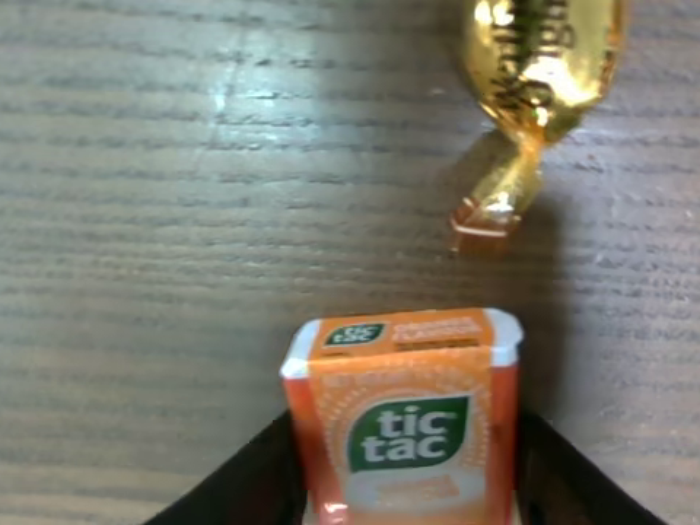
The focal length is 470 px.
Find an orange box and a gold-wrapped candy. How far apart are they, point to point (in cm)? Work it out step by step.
Orange box: pixel (401, 378), depth ~ 7.5 cm
Gold-wrapped candy: pixel (540, 44), depth ~ 6.4 cm
Difference in the image plane ~ 5.1 cm
Depth difference = 7.5 - 6.4 = 1.1 cm
Distance = sqrt(difference in the image plane**2 + depth difference**2) = sqrt(5.1**2 + 1.1**2) = 5.2 cm
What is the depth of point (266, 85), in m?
0.074
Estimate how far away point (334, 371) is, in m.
0.075
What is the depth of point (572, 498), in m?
0.063
